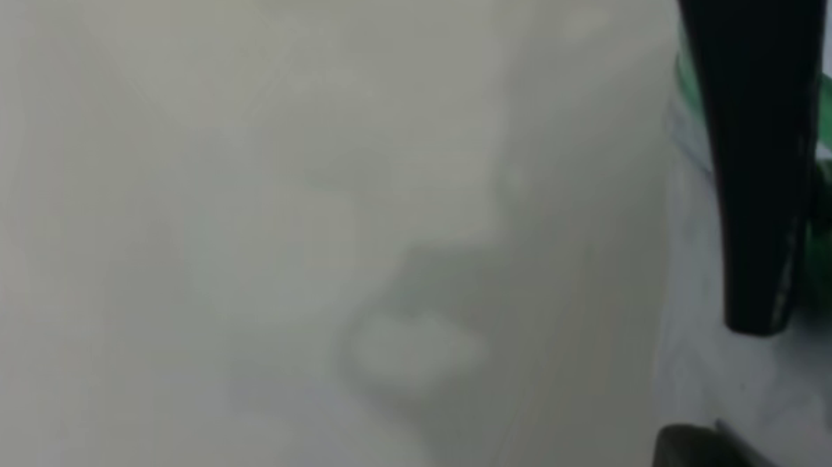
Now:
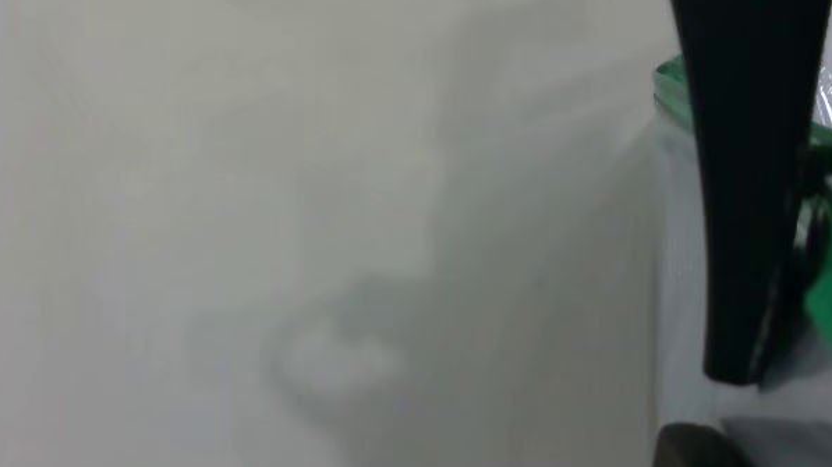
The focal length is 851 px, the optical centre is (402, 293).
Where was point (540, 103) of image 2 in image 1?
[555, 74]
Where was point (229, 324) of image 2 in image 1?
[246, 347]
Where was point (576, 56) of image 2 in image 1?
[590, 18]
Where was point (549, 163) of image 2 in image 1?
[573, 137]
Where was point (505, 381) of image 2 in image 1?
[548, 378]
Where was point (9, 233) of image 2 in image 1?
[13, 276]
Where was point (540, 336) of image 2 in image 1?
[581, 326]
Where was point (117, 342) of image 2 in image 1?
[132, 378]
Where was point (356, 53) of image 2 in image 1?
[353, 45]
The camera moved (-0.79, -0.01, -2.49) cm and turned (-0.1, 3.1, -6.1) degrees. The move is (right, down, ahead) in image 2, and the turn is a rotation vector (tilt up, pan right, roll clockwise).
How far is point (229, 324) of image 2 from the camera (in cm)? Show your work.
Same point in image 1: (246, 347)
Lens distortion: small
With the camera's turn undone = (246, 347) rotated by (0.1, -3.1, 6.1) degrees = (193, 327)
Parallax in x = 193 - 229 = -36 px
Pixels from centre = 193 - 402 = -209 px
Depth = (focal length × move right - pixels from centre × move ahead) / parallax = (851 × (-0.79) - (-209) × (-2.49)) / (-36) = (-672.29 - 520.41) / (-36) = -1192.7 / (-36) = 33.1 cm
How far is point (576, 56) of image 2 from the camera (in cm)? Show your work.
Same point in image 1: (590, 18)
Lens distortion: small
With the camera's turn undone = (590, 18) rotated by (0.1, -3.1, 6.1) degrees = (570, 38)
Parallax in y = 38 - 56 = -18 px
Pixels from centre = 38 - 293 = -255 px
Depth = (focal length × move down - pixels from centre × move ahead) / parallax = (851 × (-0.01) - (-255) × (-2.49)) / (-18) = (-8.51 - 634.95) / (-18) = -643.46 / (-18) = 35.7 cm
